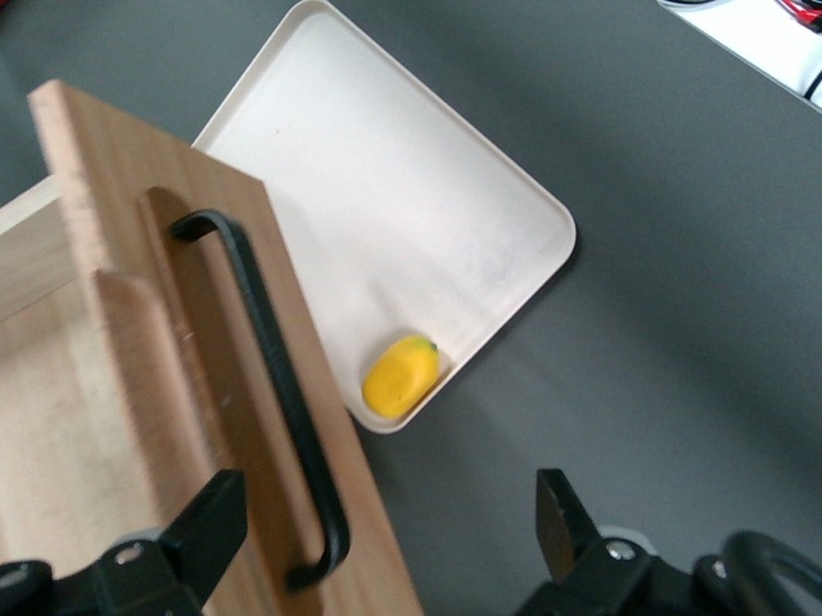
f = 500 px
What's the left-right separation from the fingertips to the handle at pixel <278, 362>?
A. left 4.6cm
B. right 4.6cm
A
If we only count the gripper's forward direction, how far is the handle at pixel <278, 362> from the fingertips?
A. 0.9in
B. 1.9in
B
